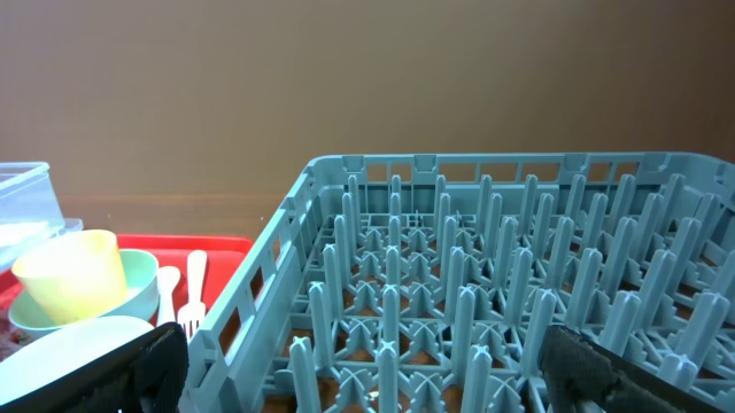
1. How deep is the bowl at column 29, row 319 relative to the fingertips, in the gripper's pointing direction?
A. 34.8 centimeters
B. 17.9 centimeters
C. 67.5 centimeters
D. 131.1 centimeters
B
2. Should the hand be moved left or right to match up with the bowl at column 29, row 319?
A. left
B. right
A
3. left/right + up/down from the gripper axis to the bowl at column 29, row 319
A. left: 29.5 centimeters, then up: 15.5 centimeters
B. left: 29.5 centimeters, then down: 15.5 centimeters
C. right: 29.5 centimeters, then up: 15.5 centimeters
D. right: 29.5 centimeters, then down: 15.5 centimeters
B
